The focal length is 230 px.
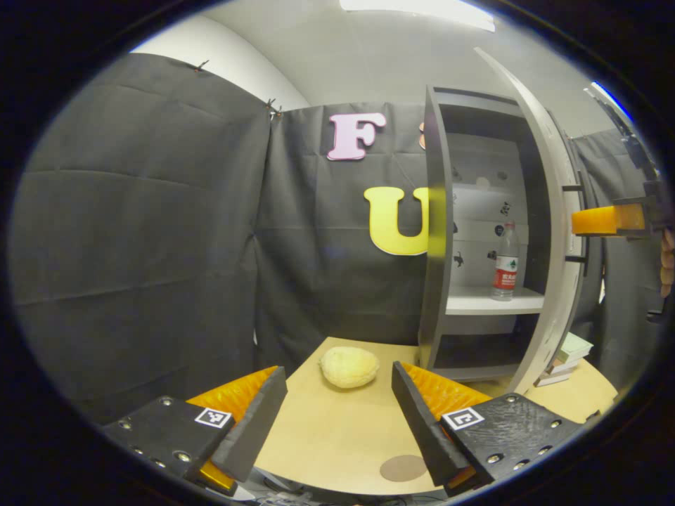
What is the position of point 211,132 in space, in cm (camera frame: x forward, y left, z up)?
(74.9, 56.0, 61.1)

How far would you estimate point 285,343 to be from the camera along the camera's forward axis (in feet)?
3.355

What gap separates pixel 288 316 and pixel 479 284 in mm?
839

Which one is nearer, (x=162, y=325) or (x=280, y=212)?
(x=162, y=325)

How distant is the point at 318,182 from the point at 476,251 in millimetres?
751

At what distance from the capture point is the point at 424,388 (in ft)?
0.335

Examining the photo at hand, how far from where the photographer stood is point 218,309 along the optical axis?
783 millimetres

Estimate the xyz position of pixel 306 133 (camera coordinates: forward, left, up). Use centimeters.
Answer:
(104.7, 16.7, 73.5)

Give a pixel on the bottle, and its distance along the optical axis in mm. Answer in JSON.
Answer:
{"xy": [505, 262], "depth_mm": 468}

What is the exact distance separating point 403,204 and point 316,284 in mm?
543

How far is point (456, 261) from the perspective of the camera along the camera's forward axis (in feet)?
2.272

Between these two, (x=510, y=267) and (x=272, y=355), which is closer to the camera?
(x=510, y=267)

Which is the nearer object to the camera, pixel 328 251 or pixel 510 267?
pixel 510 267

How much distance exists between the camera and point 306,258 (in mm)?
982

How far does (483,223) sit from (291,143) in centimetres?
101.0

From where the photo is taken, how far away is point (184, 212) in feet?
2.224

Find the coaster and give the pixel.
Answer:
[402,468]

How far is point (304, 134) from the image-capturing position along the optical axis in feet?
3.437

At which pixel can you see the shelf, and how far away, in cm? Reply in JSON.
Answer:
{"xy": [489, 304], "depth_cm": 45.5}

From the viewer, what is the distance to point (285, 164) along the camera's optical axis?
102.7cm
